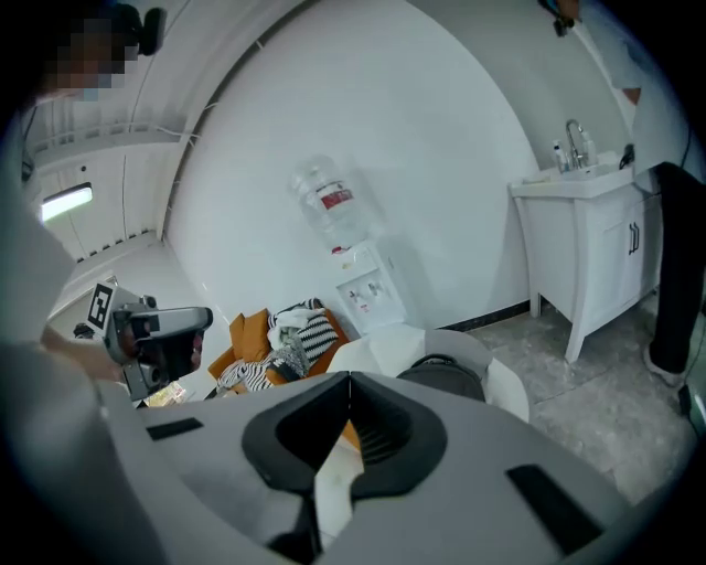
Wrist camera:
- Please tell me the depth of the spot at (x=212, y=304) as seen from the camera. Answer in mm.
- Around 1928 mm.
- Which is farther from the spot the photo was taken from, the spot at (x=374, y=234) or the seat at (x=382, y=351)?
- The spot at (x=374, y=234) is the farther one.
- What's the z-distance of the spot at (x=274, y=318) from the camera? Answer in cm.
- Close to 136.3 cm.
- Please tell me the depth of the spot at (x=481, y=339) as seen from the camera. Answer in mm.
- Roughly 912 mm.
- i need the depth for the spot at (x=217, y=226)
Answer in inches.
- Maybe 51.2 in.
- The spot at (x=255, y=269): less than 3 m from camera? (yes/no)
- Yes
